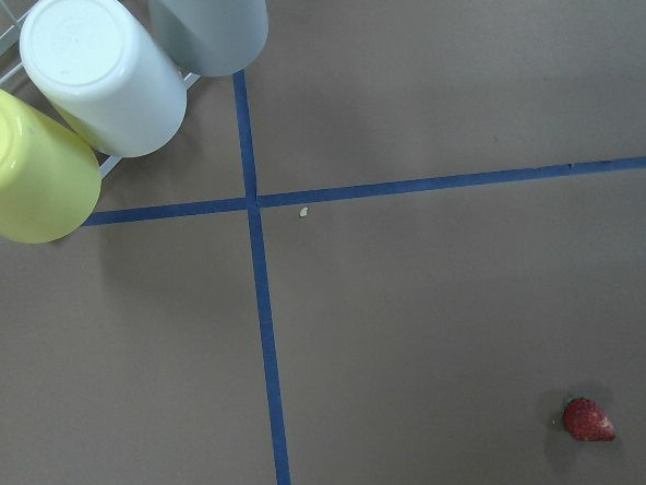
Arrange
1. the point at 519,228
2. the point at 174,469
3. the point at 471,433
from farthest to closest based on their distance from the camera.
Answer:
the point at 519,228
the point at 471,433
the point at 174,469

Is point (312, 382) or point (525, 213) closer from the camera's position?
point (312, 382)

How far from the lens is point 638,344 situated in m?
0.407

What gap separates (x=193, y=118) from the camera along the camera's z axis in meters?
0.401

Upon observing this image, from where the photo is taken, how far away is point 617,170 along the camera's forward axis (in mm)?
427

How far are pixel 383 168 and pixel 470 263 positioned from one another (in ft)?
0.337

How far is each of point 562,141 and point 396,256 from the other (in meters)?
0.173

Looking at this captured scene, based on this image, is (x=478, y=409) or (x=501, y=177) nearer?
(x=478, y=409)

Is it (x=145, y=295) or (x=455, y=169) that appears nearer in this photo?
(x=145, y=295)

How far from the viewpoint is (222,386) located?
373 mm

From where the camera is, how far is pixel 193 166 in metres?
0.395

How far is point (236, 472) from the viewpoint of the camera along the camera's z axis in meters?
0.366

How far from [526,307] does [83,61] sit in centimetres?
34.8

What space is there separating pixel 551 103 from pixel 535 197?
0.084 metres

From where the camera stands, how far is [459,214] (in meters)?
0.410

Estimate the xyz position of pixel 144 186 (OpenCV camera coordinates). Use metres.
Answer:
(-0.137, -0.043, 0.390)

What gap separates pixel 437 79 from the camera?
42.4 centimetres

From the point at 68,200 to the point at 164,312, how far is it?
0.409 feet

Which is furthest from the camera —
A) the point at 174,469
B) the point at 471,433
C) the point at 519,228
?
the point at 519,228

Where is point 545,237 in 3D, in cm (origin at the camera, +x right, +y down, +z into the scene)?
(18.0, -0.4, 41.3)

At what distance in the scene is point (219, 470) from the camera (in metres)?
0.365

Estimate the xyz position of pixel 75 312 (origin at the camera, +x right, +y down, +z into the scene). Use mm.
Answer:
(-182, 52, 371)

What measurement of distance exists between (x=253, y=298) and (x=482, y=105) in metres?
0.246
